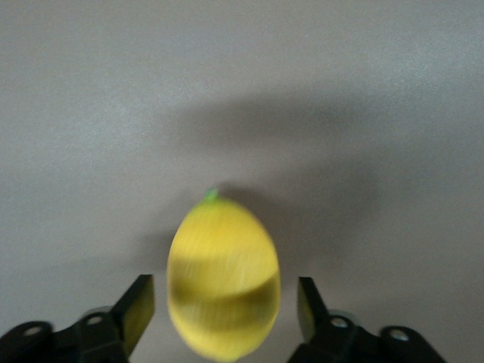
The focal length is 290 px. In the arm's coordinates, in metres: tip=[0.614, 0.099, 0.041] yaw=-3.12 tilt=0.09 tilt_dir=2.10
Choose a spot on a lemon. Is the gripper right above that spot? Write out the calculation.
Lemon: pixel (224, 276)
Where the gripper would land: (225, 295)
Offset right in the picture: about 0.000 m
Offset up in the picture: about 0.022 m
Picture right, in the arm's axes = (cos(yaw), sin(yaw)) = (cos(-3.12), sin(-3.12)) = (-1.000, -0.022)
Picture up, in the arm's axes = (-sin(yaw), cos(yaw)) = (0.022, -1.000)
Move = offset right * picture right + offset up * picture up = 0.000 * (-1.000, -0.022) + 0.022 * (0.022, -1.000) = (0.000, -0.022) m
Goal = tip + move = (0.614, 0.099) + (0.000, -0.022) = (0.614, 0.077) m
Distance to move = sqrt(0.000^2 + (-0.022)^2) = 0.022 m
Lined up (within 0.02 m)? 0.022 >= 0.02, so no
